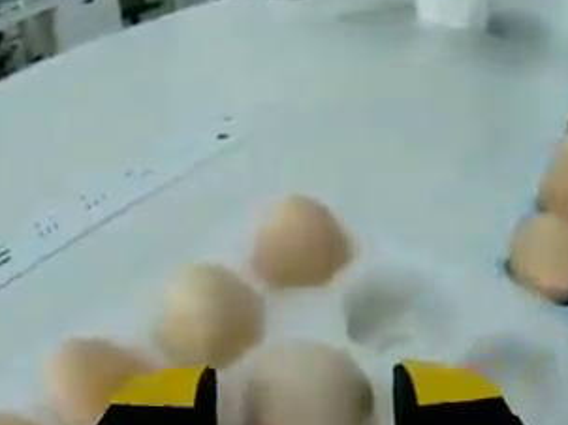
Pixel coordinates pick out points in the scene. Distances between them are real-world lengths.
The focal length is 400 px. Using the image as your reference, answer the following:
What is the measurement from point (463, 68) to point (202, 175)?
1.074ft

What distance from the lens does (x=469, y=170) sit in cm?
26.3

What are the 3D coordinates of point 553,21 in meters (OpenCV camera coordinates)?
(0.562, -0.387, 0.619)

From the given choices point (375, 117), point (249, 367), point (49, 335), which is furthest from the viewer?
point (375, 117)

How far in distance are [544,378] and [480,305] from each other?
0.041 m

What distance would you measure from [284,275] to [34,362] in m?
0.144

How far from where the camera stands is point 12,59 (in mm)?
2990

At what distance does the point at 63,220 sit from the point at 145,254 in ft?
0.283

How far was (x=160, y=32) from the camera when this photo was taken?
66.3 centimetres

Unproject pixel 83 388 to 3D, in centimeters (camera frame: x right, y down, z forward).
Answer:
(-6.5, 5.8, 10.9)

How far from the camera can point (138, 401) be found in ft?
0.284

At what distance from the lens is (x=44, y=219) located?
0.868ft

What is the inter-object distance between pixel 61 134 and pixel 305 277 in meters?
0.344

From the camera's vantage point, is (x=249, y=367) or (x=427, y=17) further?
(x=427, y=17)

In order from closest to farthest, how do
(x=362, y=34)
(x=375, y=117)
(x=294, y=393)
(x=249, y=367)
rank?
(x=294, y=393) → (x=249, y=367) → (x=375, y=117) → (x=362, y=34)

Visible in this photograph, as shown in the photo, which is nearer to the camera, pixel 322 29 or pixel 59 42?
pixel 322 29

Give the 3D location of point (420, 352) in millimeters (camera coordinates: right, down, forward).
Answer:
(49, 51, 132)

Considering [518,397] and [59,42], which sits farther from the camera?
[59,42]

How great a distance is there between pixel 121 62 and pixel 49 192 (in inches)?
13.27

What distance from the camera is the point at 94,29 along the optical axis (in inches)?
82.14

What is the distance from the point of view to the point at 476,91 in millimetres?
363

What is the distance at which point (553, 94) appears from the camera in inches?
13.82

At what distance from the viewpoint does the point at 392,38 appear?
0.509 m
